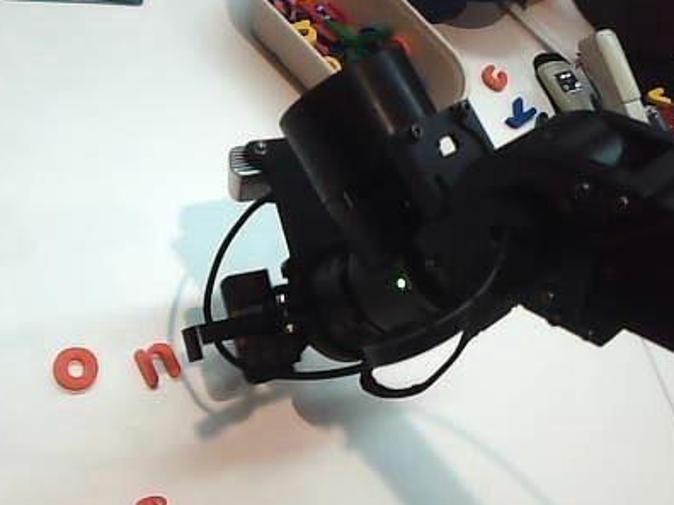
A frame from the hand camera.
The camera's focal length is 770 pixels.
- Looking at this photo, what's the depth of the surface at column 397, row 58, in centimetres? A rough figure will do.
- about 31 cm
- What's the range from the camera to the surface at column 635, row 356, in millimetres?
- about 618 mm
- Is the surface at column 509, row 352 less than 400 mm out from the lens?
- no
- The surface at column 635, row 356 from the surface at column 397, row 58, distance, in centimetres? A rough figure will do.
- about 40 cm
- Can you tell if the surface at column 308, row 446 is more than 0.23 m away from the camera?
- yes
